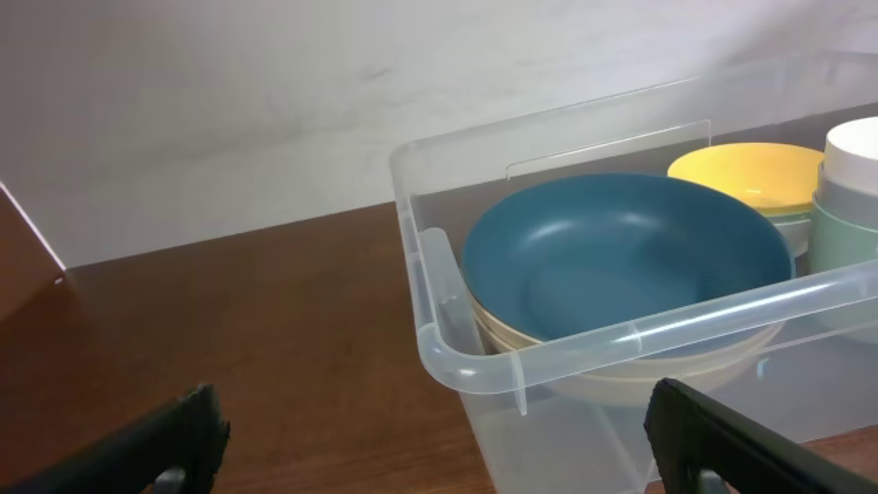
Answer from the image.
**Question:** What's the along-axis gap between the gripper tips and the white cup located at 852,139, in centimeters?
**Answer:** To be level with the white cup located at 852,139, the gripper must still advance 18.0 cm.

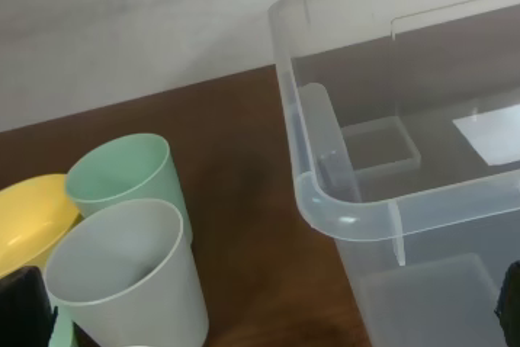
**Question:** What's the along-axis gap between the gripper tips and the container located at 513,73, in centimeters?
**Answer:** To be level with the container located at 513,73, the gripper must still advance 32.8 cm.

